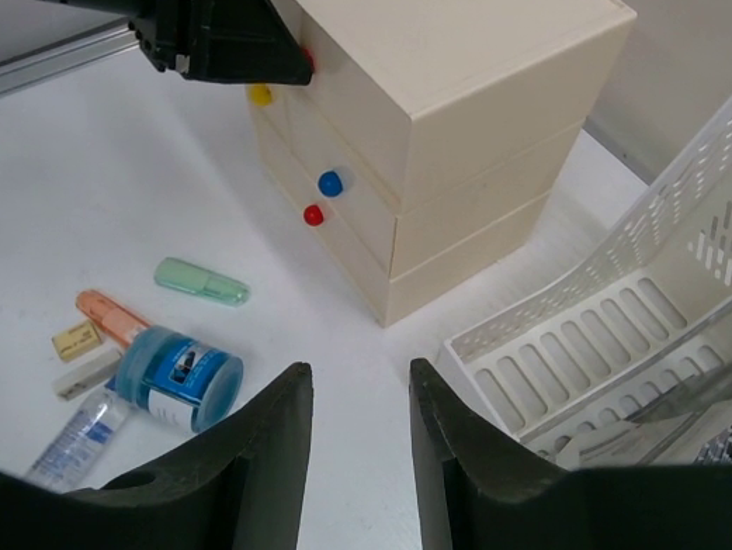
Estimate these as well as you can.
Someone behind the camera is looking at the red knob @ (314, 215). Which way should they turn their head to see the blue canister, left or right?
left
Drawing a vertical divider line midway between the red knob and the blue canister, which side of it is the red knob on, left or right?
right
